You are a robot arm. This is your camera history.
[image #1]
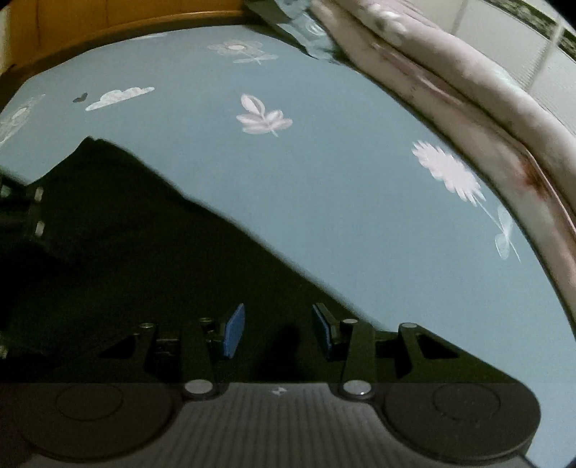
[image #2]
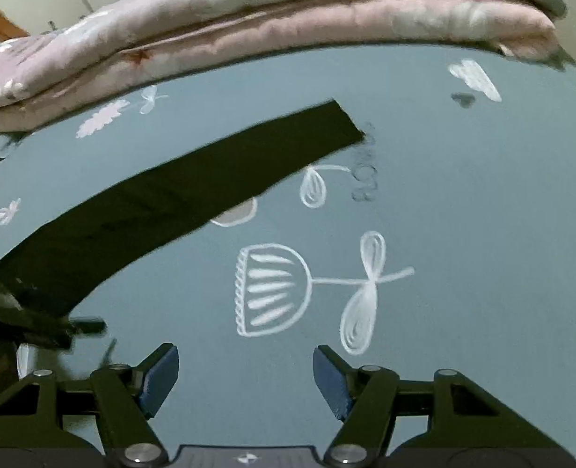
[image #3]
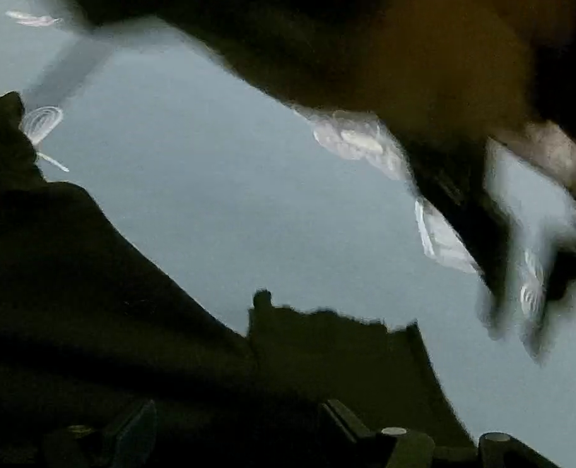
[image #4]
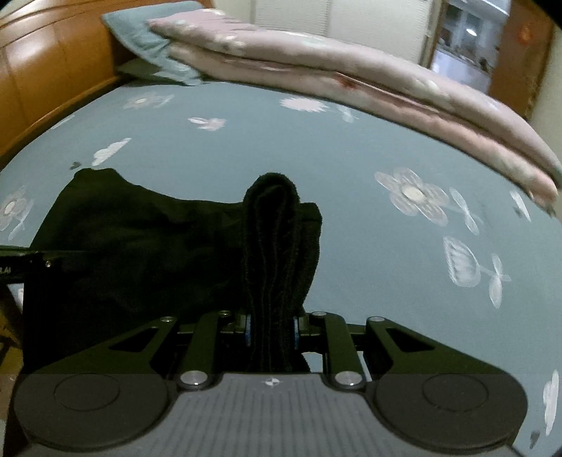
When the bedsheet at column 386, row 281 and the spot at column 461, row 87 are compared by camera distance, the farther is the spot at column 461, row 87.
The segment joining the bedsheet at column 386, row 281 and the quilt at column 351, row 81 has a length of 70 centimetres.
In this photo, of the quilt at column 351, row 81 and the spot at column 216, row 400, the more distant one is the quilt at column 351, row 81.
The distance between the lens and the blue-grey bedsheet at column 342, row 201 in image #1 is 28 centimetres.
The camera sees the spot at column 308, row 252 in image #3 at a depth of 32 centimetres.
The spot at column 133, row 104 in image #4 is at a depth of 73 centimetres.
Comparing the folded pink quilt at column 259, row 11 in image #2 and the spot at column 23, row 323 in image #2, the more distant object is the folded pink quilt at column 259, row 11 in image #2.
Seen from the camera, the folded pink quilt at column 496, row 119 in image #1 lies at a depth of 32 centimetres.
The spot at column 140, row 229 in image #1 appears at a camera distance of 21 centimetres.
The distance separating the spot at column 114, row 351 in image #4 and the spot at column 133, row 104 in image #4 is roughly 96 centimetres.
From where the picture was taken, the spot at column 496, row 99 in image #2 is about 44 centimetres away.
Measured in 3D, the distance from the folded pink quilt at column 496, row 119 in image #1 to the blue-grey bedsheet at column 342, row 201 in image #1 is 37 centimetres.
